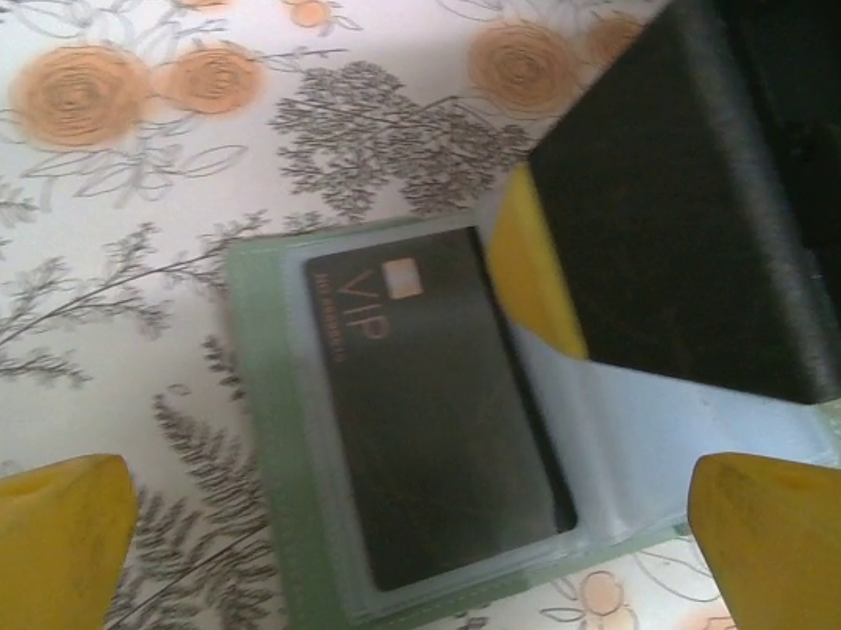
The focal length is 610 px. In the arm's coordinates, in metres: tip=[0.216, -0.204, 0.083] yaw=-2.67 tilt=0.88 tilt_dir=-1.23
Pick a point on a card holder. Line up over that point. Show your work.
Card holder: at (264, 397)
Going straight down, the gripper lands at: (396, 497)
Error right in the image ≈ -0.035 m
Error up in the image ≈ 0.026 m
Image right, in the arm's axes = (cos(yaw), sin(yaw)) = (cos(-2.67), sin(-2.67)) = (-0.891, -0.454)
Image up, in the arm's axes = (-sin(yaw), cos(yaw)) = (0.454, -0.891)
Move = error right · image right + error up · image up = -0.035 · (-0.891, -0.454) + 0.026 · (0.454, -0.891) = (0.043, -0.007) m
New position = tip + move = (0.216, -0.204) + (0.043, -0.007) = (0.259, -0.211) m
Distance to move = √(0.043² + (-0.007)²) = 0.044 m
Lined up before moving (within 0.02 m)? 0.044 ≥ 0.02, so no
